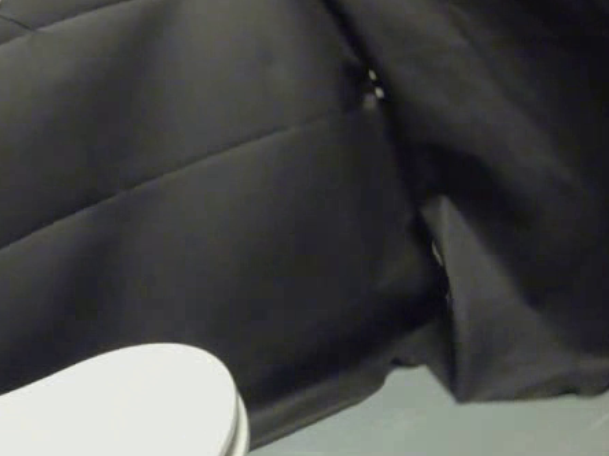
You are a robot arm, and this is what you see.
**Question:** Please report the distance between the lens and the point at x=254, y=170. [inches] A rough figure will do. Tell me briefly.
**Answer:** Relative to the camera, the point at x=254, y=170 sits at a depth of 30 in.

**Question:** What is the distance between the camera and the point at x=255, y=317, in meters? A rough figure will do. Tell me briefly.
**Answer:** Looking through the camera, the point at x=255, y=317 is about 0.78 m away.

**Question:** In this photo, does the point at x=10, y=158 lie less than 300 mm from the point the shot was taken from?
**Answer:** no

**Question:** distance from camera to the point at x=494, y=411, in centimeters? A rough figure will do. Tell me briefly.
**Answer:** Seen from the camera, the point at x=494, y=411 lies at a depth of 67 cm.

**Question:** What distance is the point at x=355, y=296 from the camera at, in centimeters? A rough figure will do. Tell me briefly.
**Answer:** The range from the camera to the point at x=355, y=296 is 88 cm.

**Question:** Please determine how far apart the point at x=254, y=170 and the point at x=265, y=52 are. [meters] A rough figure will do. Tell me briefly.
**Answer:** The distance separating the point at x=254, y=170 and the point at x=265, y=52 is roughly 0.26 m.

